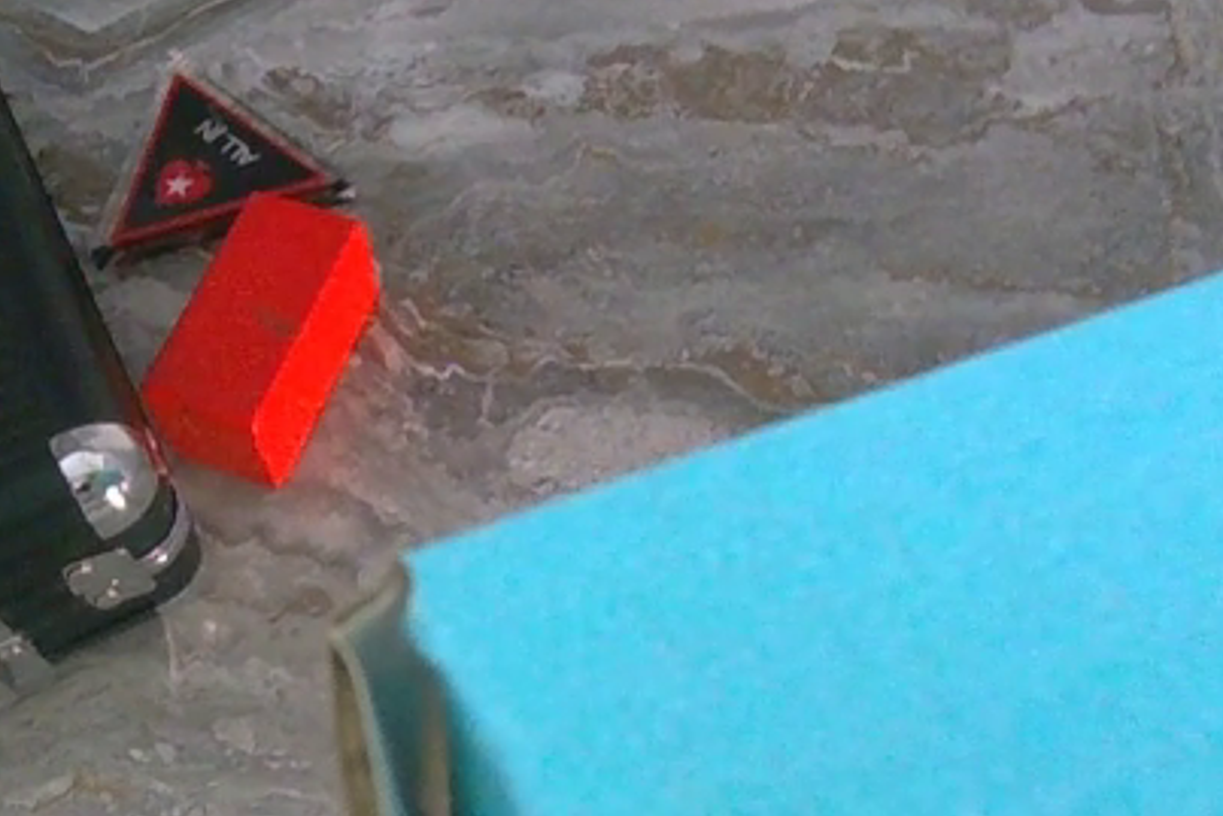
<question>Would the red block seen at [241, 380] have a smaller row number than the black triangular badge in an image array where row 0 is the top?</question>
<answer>No.</answer>
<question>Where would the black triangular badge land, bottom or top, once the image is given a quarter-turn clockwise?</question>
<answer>Top.</answer>
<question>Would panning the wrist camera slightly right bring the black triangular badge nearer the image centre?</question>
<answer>No.</answer>
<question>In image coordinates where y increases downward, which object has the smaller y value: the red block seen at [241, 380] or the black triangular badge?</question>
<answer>The black triangular badge.</answer>
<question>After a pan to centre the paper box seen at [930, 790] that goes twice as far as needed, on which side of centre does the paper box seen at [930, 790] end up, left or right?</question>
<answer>Left.</answer>
